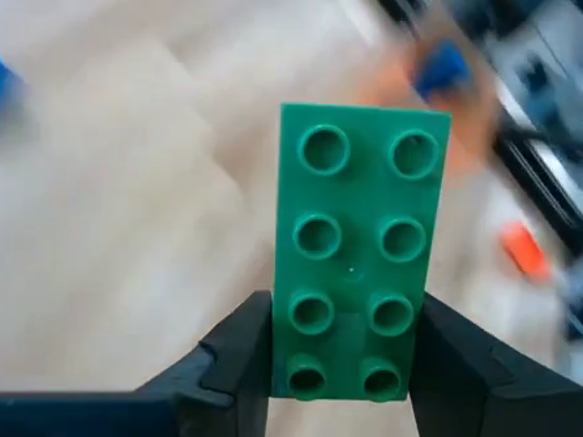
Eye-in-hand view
Please, the length of the green block, in cm? Leave out the unit.
5.9
How far off is the green block from whoever took this picture, in cm? Leave out the unit.
7.5
For a two-finger grasp, how wide is the green block, in cm? Leave out the unit.
2.9
